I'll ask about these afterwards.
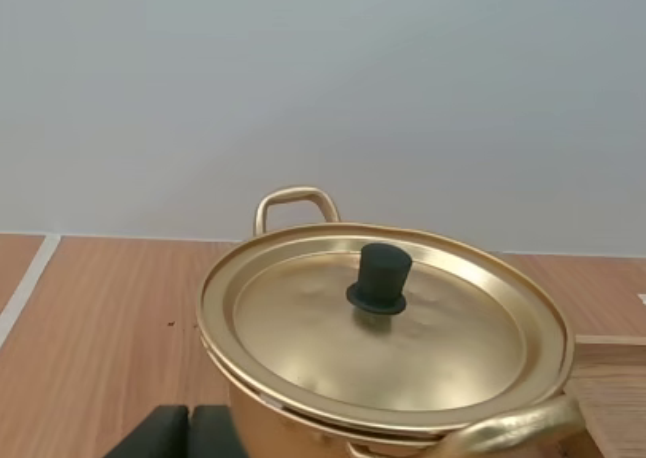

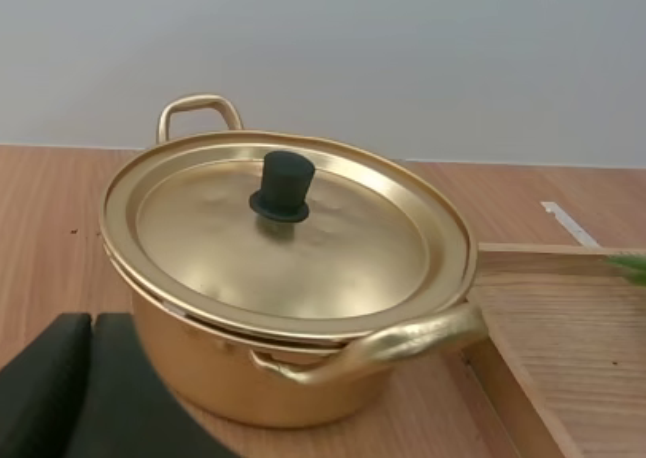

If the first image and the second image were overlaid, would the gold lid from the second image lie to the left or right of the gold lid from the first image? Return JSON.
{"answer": "left"}
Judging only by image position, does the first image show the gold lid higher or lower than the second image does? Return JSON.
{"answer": "lower"}
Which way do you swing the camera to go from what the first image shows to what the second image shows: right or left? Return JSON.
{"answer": "right"}
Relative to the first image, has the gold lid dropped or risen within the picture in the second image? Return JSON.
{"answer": "risen"}
